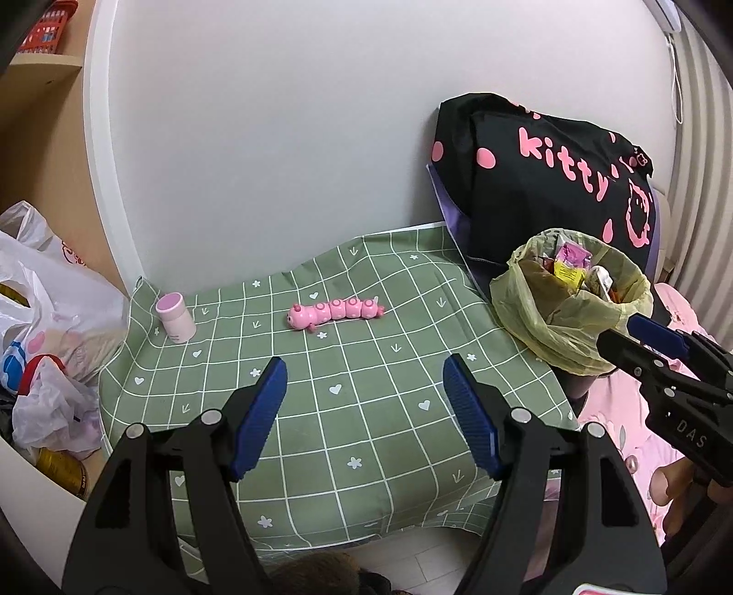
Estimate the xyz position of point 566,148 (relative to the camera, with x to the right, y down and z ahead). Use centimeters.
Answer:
(40.6, -29.0, 39.5)

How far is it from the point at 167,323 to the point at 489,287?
1.703 feet

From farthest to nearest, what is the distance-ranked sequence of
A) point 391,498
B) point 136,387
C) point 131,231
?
point 131,231 → point 136,387 → point 391,498

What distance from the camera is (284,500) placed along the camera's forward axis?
205 mm

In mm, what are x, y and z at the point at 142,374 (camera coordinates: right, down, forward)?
(-324, 118, 309)

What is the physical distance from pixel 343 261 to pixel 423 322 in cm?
17.1

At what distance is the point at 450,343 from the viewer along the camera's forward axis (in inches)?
15.12

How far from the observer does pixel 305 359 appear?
361mm

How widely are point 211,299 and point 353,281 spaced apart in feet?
0.845

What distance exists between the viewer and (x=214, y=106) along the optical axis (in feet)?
0.999

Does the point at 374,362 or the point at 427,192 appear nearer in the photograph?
the point at 374,362

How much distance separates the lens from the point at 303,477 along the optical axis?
0.228m

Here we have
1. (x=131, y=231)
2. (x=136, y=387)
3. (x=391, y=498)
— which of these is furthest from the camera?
(x=131, y=231)

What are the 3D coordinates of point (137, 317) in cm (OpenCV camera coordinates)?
(-33.8, 3.5, 32.3)

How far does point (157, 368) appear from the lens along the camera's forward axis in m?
0.325

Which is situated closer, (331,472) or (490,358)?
(331,472)

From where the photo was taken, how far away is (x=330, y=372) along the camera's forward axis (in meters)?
0.344

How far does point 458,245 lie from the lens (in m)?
0.446

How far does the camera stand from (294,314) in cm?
39.1

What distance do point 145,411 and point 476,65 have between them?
76.8 cm

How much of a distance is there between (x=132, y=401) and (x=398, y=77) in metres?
0.628

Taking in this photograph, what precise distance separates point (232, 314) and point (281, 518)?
327 millimetres

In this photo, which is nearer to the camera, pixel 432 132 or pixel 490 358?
pixel 490 358
